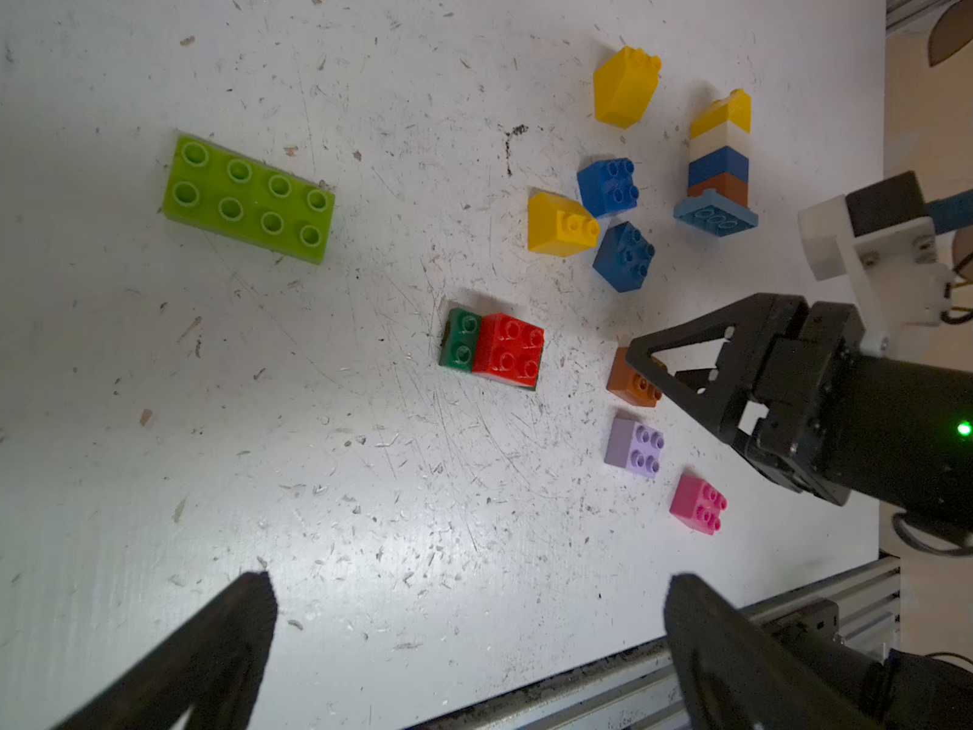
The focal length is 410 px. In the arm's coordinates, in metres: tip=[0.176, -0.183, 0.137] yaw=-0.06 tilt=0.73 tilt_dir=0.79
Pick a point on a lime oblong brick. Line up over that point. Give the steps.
Lime oblong brick: at (249, 200)
Where the gripper would land: (341, 486)
Offset right in the picture ~ -0.044 m
Offset up in the picture ~ 0.121 m
Picture right, in the arm's axes = (cos(yaw), sin(yaw)) = (cos(-0.06), sin(-0.06)) = (0.998, -0.060)
Picture up, in the arm's axes = (-sin(yaw), cos(yaw)) = (0.060, 0.998)
Move = offset right * picture right + offset up * picture up = -0.044 * (0.998, -0.060) + 0.121 * (0.060, 0.998) = (-0.037, 0.123) m
New position = tip + move = (0.176, -0.183) + (-0.037, 0.123) = (0.139, -0.060) m
Distance to move = sqrt((-0.037)**2 + 0.123**2) = 0.128 m
Already lined up (within 0.02 m)? 0.128 >= 0.02, so no
